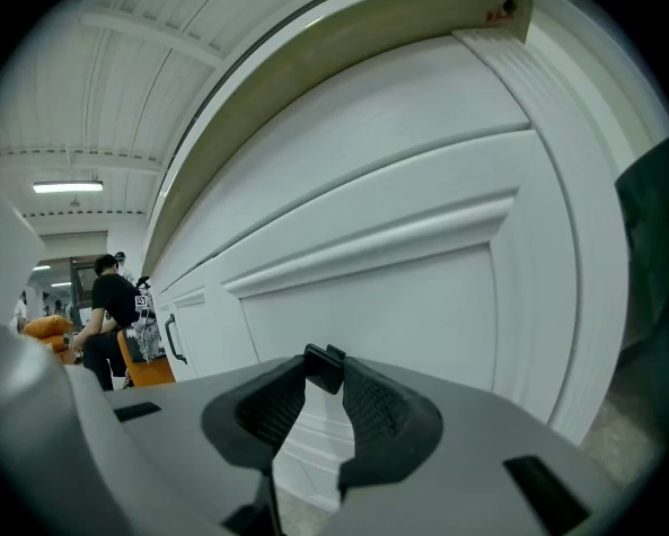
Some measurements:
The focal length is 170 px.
camera-to-small black drawer handle at (322, 366) distance: 10.6 centimetres.
lens-to-spot at (371, 265) distance: 10.0 centimetres.
depth to the spot at (269, 300): 12.9 centimetres.
the spot at (327, 380) depth: 10.5 centimetres.
camera-nearest of the spot at (199, 348) and the spot at (361, 243): The spot at (361, 243).
the spot at (273, 119) to the small black drawer handle at (322, 366) straight line: 19.9 centimetres.
distance from camera to the spot at (190, 140): 11.0 centimetres.
